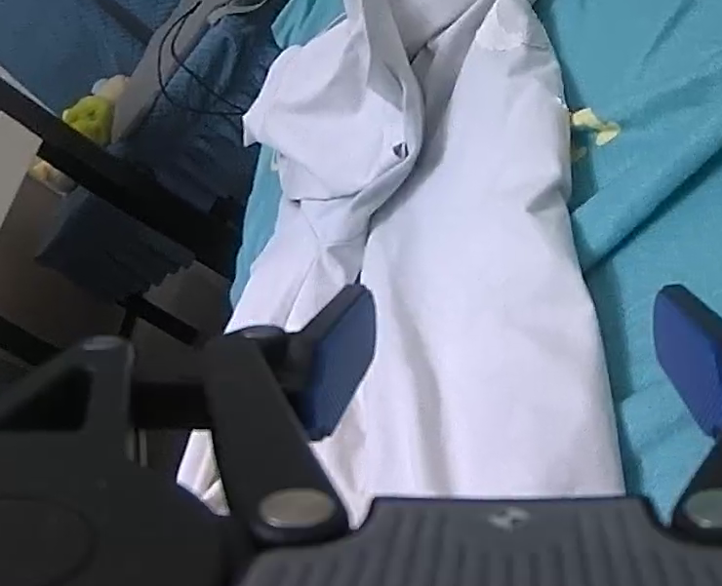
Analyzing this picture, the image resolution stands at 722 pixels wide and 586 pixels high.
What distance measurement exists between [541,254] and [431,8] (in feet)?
0.70

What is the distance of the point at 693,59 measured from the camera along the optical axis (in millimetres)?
298

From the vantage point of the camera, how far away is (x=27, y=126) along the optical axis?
36.71 inches

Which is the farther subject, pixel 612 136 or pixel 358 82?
pixel 358 82

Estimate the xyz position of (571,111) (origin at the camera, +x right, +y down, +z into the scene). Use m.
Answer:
(0.107, -0.092, 0.351)

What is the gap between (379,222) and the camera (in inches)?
16.17

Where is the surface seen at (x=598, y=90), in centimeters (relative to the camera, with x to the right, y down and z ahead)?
(11.9, -10.1, 34.2)

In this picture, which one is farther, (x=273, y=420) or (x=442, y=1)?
(x=442, y=1)

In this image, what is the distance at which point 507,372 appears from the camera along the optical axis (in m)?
0.28

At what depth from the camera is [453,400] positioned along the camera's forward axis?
0.982ft

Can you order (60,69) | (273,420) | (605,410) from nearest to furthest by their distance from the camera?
(273,420) → (605,410) → (60,69)

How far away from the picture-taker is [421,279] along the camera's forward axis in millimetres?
345

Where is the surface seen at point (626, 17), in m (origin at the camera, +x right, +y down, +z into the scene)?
(0.140, -0.146, 0.348)

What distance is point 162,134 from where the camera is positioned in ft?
3.96

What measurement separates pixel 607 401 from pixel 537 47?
21.3 centimetres

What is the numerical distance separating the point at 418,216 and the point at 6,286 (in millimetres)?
1538

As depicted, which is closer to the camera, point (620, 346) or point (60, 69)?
point (620, 346)

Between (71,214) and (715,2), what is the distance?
1318 mm

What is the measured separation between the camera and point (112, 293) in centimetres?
157.0

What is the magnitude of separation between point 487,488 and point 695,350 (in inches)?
7.00

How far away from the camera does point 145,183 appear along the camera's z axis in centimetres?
106.9

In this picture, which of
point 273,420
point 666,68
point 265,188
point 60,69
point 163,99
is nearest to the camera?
point 273,420

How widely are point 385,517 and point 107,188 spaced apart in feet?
3.44
